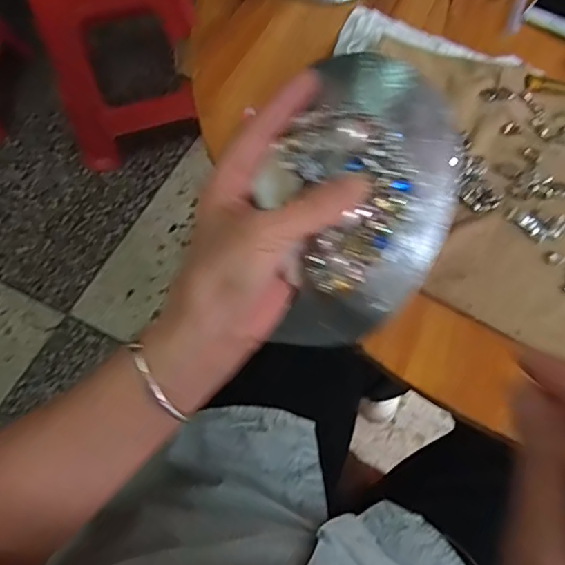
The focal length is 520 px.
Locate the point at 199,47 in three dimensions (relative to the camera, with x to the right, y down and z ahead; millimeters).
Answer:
(-90, -257, 568)

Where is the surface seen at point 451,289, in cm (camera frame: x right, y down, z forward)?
(14.1, 0.6, 42.8)

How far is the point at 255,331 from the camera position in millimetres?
285

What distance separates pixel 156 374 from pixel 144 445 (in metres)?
0.062

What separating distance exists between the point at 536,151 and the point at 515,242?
0.100 meters

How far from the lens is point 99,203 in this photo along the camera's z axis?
1.330 meters

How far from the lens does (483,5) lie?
1.882ft

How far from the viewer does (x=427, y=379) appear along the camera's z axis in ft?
1.331

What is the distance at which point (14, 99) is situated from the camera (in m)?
1.470

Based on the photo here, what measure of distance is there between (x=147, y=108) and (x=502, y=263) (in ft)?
3.600

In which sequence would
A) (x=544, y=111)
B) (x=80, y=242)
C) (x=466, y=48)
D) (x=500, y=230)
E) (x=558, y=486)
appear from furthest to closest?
(x=80, y=242), (x=466, y=48), (x=544, y=111), (x=500, y=230), (x=558, y=486)

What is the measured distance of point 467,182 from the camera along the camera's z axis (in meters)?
0.464

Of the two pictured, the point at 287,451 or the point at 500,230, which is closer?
the point at 500,230

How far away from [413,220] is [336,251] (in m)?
0.047

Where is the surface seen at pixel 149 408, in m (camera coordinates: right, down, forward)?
(-0.068, 0.065, 0.284)

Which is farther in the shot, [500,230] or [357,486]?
[357,486]

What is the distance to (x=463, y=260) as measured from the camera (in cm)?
43.5

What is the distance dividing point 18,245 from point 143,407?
3.821 feet

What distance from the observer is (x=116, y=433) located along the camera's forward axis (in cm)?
28.7

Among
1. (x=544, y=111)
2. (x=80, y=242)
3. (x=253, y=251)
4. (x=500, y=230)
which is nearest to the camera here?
(x=253, y=251)

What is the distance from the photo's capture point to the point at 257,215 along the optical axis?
260 mm

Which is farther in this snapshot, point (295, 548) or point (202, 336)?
point (295, 548)

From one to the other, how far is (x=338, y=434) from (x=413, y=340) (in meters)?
0.196
